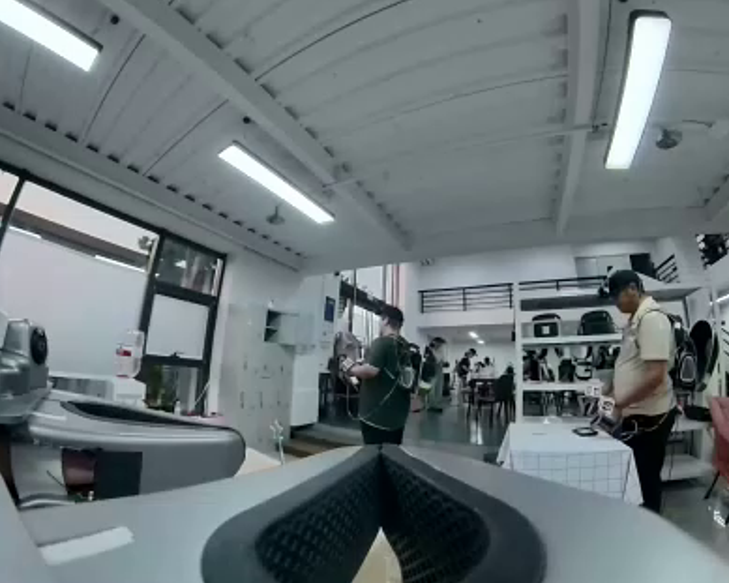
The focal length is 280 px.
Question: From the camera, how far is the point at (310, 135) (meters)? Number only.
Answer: 2.103

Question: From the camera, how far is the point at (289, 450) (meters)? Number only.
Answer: 2.817

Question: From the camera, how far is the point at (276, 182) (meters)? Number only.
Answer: 2.129

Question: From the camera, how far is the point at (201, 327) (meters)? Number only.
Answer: 3.071

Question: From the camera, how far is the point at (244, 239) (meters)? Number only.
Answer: 3.432

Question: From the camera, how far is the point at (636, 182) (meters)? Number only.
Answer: 1.932

